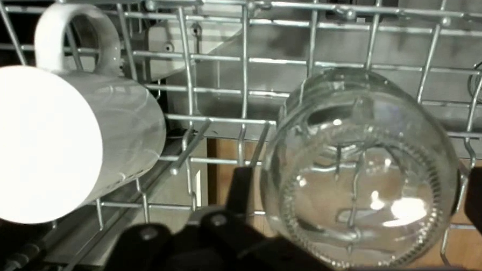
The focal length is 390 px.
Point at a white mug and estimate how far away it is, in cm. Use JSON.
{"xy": [23, 143], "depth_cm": 20.1}
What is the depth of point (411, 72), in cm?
28.7
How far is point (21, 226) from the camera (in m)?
0.336
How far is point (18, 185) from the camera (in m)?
0.204
